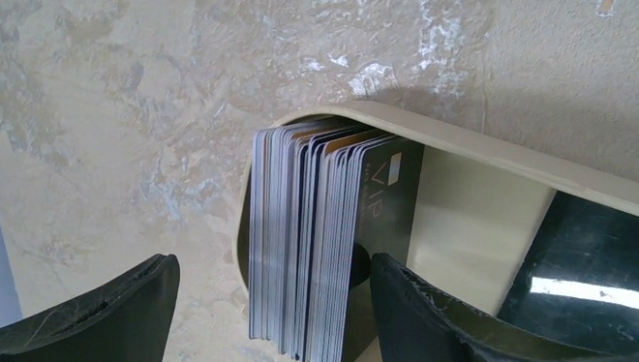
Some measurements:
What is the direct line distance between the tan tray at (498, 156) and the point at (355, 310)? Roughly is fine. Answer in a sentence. They're about 7cm apart.
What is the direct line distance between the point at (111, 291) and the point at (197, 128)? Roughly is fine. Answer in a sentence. They're about 14cm apart.
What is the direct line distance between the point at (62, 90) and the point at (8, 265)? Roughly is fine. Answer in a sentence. They're about 21cm apart.
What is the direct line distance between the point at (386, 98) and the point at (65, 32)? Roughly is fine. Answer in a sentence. They're about 21cm apart.
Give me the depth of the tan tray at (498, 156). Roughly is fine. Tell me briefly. Maybe 15cm.
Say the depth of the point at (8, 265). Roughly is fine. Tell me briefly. 37cm from the camera.
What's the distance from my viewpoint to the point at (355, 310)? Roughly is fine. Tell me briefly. Depth: 15cm.
